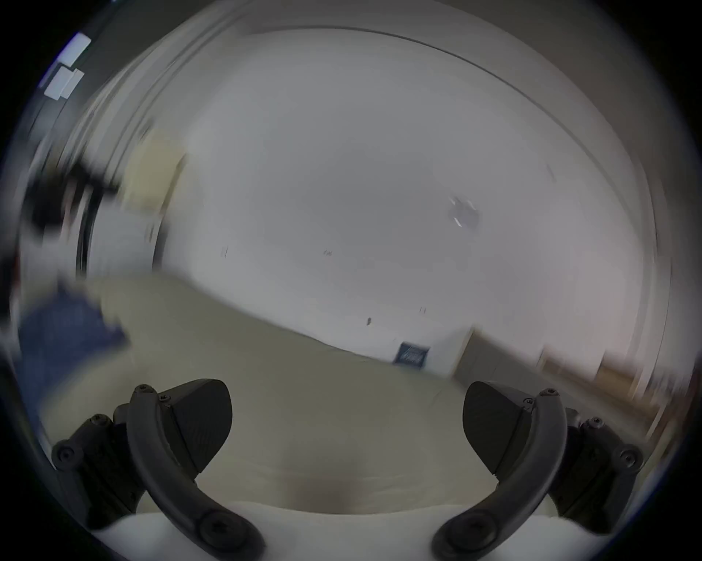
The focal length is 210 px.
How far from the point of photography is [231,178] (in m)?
1.149

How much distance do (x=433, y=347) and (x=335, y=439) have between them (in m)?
0.876

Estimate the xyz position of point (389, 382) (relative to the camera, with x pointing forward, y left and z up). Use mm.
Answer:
(812, -165, -433)

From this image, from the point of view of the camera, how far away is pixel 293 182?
1.131 meters

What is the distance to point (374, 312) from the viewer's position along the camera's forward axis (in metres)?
1.142

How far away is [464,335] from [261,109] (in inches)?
83.69

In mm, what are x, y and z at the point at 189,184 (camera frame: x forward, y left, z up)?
(1169, 1242, 742)

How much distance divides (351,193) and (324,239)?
307 millimetres

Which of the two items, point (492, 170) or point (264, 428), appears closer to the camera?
point (264, 428)

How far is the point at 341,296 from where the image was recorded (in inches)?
45.17

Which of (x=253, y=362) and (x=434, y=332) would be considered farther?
(x=434, y=332)

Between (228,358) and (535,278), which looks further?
(535,278)

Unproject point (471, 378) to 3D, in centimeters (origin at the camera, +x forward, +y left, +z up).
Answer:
(90.4, -63.6, -51.9)

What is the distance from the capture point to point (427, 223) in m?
1.104

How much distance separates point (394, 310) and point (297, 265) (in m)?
0.604

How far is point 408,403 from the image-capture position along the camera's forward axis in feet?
2.163

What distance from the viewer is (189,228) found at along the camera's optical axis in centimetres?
118.2

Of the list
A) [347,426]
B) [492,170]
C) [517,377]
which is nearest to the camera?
[347,426]

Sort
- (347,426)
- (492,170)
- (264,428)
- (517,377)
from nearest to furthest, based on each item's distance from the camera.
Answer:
(264,428)
(347,426)
(517,377)
(492,170)

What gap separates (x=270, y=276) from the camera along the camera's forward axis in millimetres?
1163

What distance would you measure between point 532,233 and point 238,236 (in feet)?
6.445

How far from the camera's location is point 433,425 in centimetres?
52.6

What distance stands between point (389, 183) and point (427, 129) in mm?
512
